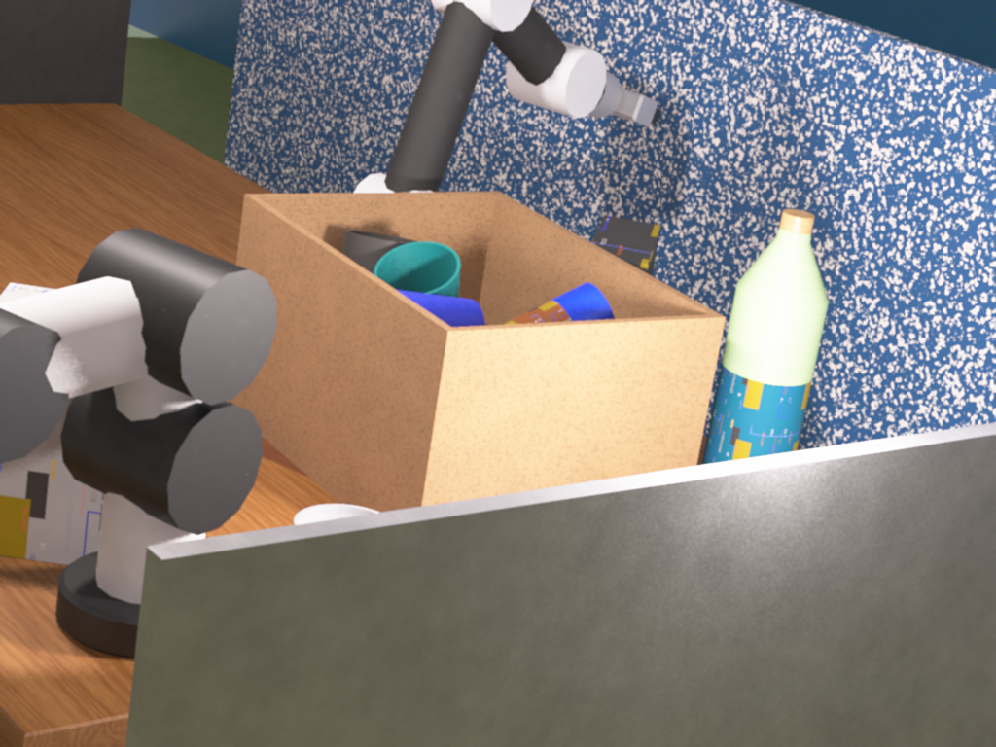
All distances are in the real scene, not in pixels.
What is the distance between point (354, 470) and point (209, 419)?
14.84 inches

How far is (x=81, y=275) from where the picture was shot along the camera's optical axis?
164.9 cm

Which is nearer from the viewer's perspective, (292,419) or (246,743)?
(246,743)

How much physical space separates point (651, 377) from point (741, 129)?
0.675 metres

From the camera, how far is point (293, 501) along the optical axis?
2027 mm

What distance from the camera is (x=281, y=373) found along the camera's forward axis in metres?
2.124

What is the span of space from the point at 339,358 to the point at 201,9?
495.1cm

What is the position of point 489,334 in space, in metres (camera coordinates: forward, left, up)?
(1.885, 0.007, 0.034)

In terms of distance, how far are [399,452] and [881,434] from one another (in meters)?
0.727

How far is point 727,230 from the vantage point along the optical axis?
262.5 cm

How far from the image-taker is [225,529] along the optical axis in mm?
1945

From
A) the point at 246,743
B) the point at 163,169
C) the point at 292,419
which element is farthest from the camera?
the point at 163,169

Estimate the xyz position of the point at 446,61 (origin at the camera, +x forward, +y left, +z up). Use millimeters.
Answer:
(2347, 55, 334)

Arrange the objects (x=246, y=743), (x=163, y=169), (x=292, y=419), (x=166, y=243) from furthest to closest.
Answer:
(x=163, y=169) > (x=292, y=419) > (x=166, y=243) > (x=246, y=743)

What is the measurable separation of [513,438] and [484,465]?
3.5cm

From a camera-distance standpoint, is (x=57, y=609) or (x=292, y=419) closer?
(x=57, y=609)

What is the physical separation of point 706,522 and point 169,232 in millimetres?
1295

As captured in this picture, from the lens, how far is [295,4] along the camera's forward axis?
3.342 meters

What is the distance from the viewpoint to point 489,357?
189.4cm

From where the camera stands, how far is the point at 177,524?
5.436 ft

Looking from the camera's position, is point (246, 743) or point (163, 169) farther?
point (163, 169)

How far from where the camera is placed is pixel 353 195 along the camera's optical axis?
2228 mm

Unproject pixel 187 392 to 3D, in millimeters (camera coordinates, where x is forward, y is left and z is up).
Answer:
(1623, 230, -14)
